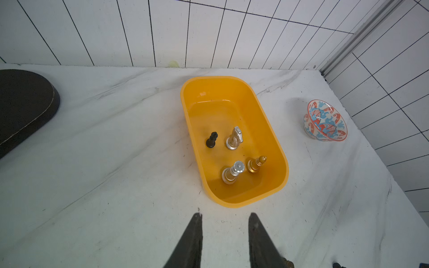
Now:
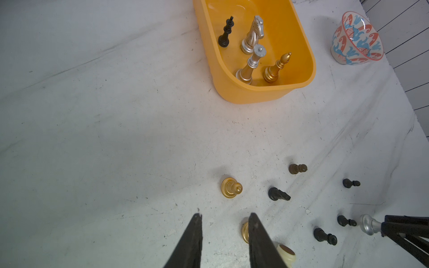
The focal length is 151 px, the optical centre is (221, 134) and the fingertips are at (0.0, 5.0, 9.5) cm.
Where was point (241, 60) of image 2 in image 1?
[227, 156]
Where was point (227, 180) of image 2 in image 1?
out of view
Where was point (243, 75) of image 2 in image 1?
[228, 176]
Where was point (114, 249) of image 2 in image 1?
out of view
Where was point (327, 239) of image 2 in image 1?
out of view
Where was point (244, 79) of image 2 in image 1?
[229, 180]
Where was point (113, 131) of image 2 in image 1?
[111, 257]
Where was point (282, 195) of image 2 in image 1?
out of view
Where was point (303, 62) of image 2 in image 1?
[277, 163]
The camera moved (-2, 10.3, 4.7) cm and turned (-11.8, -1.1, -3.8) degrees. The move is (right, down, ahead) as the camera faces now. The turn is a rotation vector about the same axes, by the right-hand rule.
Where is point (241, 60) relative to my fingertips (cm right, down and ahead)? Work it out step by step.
In image 1: (227, 156)
Lens distortion: small, but non-square pixels can throw off triangulation
Depth: about 27.1 cm
Right of the camera: about 3.6 cm
Down from the camera: about -12.5 cm
From the fingertips = (right, down, depth) - fingertips = (3.6, -12.5, 27.1) - (0.0, 5.0, 9.5) = (3.6, -17.5, 17.6) cm
Would the fingertips close on that exact spot? no
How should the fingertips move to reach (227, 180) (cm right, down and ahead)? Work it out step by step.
In image 1: out of view, so can't triangulate
Depth: about 20.1 cm
Right of the camera: about 0.8 cm
Down from the camera: about 5.8 cm
From the fingertips = (right, down, depth) - fingertips = (0.8, 5.8, 20.1) - (0.0, 5.0, 9.5) = (0.8, 0.8, 10.6) cm
Would the fingertips close on that exact spot? no
